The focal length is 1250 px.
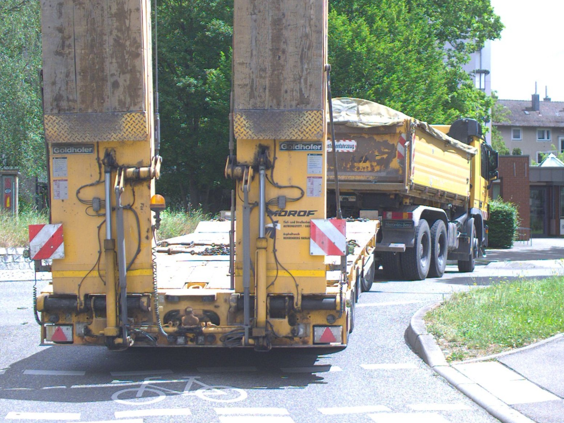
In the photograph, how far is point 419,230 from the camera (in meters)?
21.0

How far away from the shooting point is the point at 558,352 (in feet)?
36.4

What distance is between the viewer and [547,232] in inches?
2319

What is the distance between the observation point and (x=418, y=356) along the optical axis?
1154cm

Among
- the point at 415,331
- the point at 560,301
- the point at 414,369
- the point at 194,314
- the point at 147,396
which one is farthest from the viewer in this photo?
the point at 560,301

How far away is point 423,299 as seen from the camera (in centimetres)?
1731

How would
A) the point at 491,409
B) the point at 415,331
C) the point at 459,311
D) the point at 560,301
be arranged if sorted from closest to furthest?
the point at 491,409
the point at 415,331
the point at 459,311
the point at 560,301

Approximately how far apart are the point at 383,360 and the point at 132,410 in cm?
320

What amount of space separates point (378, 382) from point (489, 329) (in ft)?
7.98

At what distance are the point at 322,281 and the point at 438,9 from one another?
120 feet

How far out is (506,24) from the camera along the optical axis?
48120 millimetres

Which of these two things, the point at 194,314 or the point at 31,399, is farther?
the point at 194,314

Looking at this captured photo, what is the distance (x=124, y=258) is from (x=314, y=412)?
205cm

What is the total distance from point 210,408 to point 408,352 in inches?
132

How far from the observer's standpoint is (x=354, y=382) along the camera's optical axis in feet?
33.0

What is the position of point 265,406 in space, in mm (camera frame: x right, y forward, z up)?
(-121, 9184, -1423)

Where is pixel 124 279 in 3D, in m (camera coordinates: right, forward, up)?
(-1.26, 9.94, -0.54)

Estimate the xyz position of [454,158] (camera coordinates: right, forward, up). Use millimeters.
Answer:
(3141, 22769, 966)

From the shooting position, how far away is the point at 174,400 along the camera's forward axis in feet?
30.4

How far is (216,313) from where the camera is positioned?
1001 centimetres

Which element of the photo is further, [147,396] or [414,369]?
[414,369]

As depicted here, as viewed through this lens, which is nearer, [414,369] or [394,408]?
[394,408]

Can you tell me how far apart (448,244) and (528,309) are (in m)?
8.51
